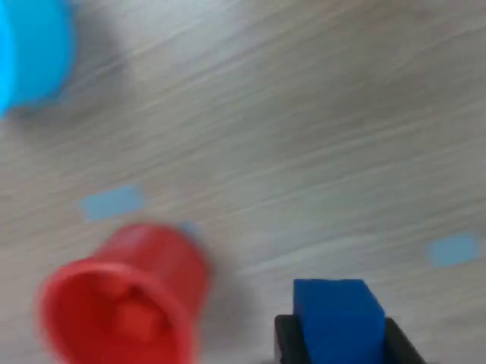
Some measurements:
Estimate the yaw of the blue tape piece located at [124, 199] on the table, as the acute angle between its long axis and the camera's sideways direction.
19 degrees
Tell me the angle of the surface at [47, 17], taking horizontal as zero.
87 degrees
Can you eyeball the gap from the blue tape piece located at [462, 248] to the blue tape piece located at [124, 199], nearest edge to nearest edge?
7.3 in
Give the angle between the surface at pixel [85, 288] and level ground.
90 degrees
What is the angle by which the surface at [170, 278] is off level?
79 degrees
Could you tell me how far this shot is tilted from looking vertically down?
24 degrees
